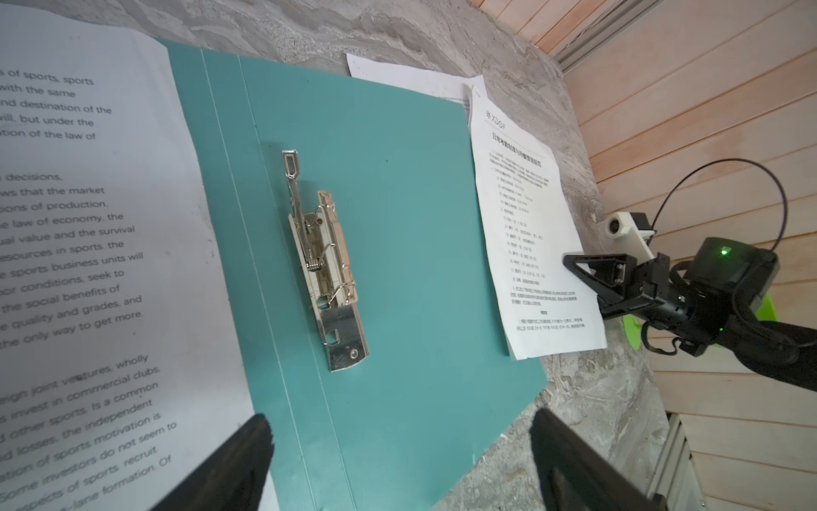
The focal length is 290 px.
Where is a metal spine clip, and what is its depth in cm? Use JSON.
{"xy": [316, 228], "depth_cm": 18.7}
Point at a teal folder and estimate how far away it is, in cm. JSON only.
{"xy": [381, 430], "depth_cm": 19.2}
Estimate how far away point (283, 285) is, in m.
0.18
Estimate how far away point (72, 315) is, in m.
0.12
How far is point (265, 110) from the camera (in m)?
0.19
